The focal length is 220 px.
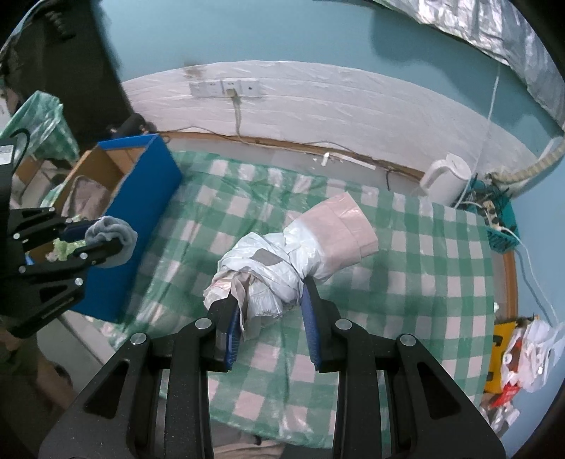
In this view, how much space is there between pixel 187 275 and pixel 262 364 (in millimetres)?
162

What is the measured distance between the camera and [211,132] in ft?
3.287

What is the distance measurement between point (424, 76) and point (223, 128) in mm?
894

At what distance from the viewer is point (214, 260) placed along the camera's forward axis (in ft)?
1.014

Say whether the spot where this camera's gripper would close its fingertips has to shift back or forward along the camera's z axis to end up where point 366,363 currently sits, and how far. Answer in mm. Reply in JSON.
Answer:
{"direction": "back", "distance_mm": 75}

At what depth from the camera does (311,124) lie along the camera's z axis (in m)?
0.804

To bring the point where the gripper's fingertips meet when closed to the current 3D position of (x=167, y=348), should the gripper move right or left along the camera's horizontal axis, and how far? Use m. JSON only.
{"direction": "left", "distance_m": 0.041}

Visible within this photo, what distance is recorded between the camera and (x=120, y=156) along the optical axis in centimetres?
37.7

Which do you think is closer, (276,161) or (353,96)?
(353,96)

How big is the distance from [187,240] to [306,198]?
0.653ft

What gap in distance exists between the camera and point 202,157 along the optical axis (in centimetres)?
40.8

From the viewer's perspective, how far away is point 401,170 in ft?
2.663

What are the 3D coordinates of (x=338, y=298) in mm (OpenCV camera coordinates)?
(90, 97, 282)

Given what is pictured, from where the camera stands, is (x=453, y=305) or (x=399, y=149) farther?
(x=399, y=149)

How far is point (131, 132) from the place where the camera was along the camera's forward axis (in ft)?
2.966

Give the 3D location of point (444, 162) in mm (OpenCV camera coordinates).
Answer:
(572, -219, 536)

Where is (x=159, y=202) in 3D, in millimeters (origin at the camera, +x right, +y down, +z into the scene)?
(-199, -46, 344)

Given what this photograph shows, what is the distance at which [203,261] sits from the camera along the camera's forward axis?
1.007 feet

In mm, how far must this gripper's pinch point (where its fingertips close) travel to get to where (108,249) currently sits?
155

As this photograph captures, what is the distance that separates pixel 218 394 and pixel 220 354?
22.2 cm

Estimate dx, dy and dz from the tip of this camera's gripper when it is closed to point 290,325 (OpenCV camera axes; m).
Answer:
(0.022, 0.091, 0.138)

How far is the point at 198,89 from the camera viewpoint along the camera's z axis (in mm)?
782

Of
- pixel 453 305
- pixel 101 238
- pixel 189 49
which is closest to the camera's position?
pixel 101 238

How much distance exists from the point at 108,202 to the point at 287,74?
696mm

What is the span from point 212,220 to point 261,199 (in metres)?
0.087

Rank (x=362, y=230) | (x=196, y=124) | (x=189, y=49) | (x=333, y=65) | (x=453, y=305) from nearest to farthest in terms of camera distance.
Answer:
(x=362, y=230)
(x=453, y=305)
(x=333, y=65)
(x=189, y=49)
(x=196, y=124)

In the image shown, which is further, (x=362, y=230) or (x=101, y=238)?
(x=101, y=238)
